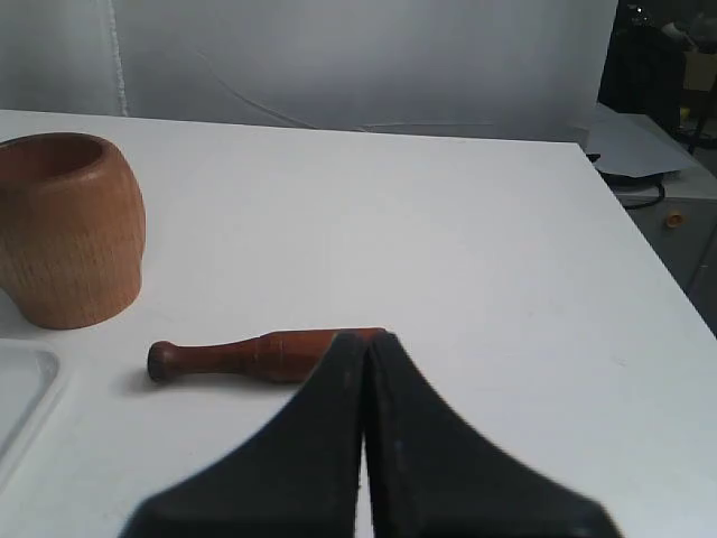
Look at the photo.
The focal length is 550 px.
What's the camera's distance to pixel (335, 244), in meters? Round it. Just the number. 0.49
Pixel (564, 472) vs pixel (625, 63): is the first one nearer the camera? Yes
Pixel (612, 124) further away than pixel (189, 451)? Yes
